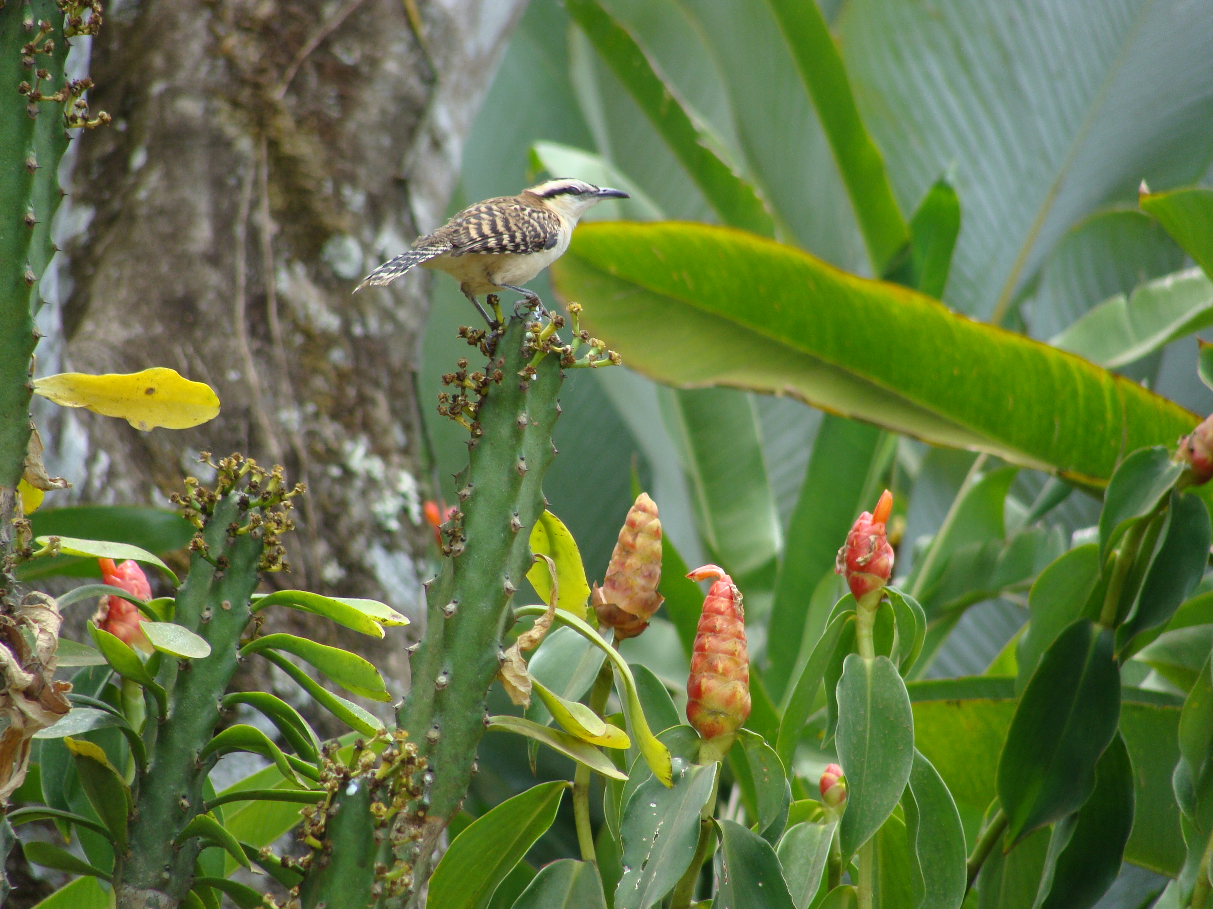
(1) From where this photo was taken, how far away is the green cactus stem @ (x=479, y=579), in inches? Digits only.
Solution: 32.2
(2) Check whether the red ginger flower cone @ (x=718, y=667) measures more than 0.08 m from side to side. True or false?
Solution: false
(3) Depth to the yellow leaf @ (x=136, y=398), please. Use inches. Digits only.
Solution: 33.2
